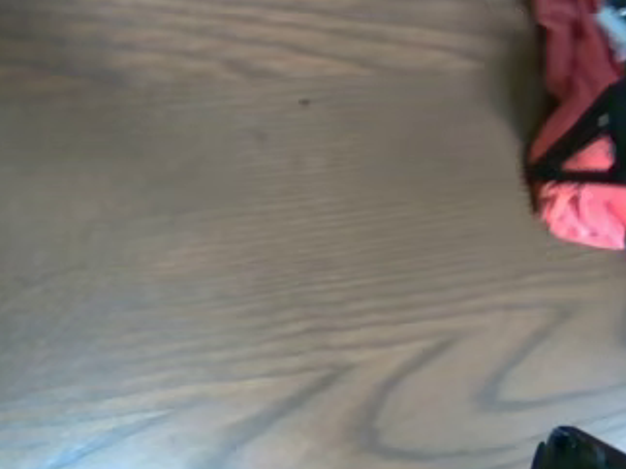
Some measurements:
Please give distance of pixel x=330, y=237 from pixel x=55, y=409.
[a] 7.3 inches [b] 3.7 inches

a

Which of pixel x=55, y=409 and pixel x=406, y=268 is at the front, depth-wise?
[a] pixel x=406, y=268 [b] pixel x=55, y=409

b

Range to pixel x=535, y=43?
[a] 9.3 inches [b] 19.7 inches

b

